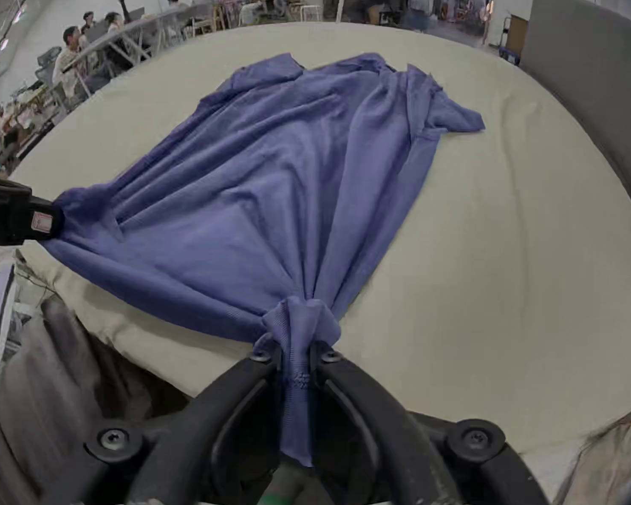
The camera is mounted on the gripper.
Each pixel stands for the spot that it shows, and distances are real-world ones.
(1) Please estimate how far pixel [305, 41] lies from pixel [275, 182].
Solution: 68.9 centimeters
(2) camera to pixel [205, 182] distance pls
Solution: 22.0 centimeters
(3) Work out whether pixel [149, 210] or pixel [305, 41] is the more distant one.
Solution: pixel [305, 41]
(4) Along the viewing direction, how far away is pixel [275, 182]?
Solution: 21.6 centimeters
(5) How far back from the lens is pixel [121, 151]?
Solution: 28.0 centimeters
